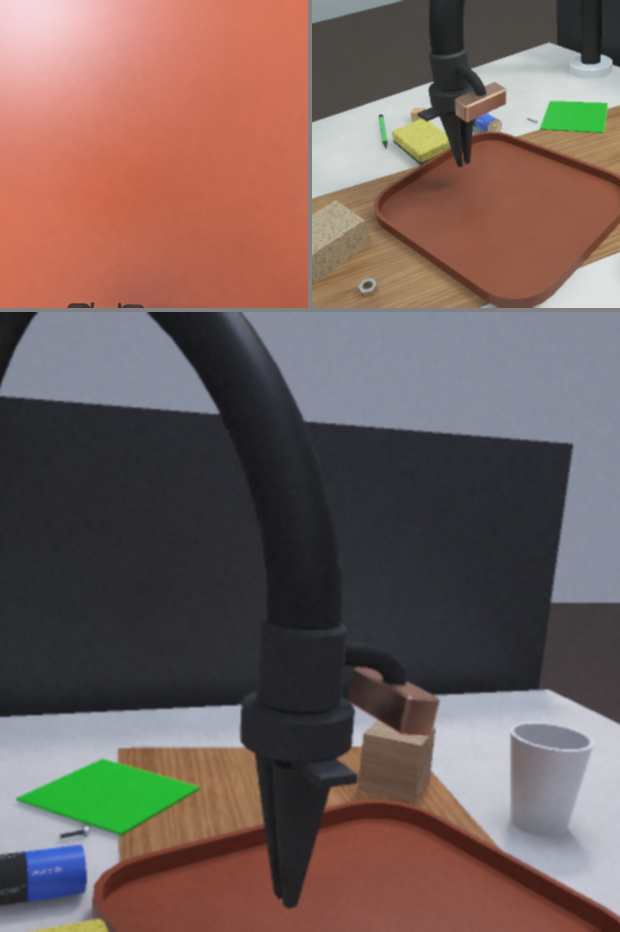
> What's the range from the camera to the tray seen at (108, 139)? I need it in centimeters.
Roughly 14.9 cm
> Estimate the real-world distance between the point at (285, 306) and the tray seen at (108, 139). I need it in centimeters.
Roughly 8.6 cm
> Depth estimate for the point at (239, 179), please. I need it in centimeters.
Roughly 15.5 cm
> Please determine how far apart the point at (239, 179) and the point at (237, 278) are. I need it in centimeters.
Roughly 3.5 cm
> Tell me the distance from the camera to the point at (237, 278). I need it in centimeters.
Roughly 16.1 cm
> please estimate depth for the point at (285, 306)
I need it in centimeters.
Roughly 16.5 cm
> What's the range from the camera to the point at (156, 153)? I need it in centimeters.
Roughly 15.1 cm
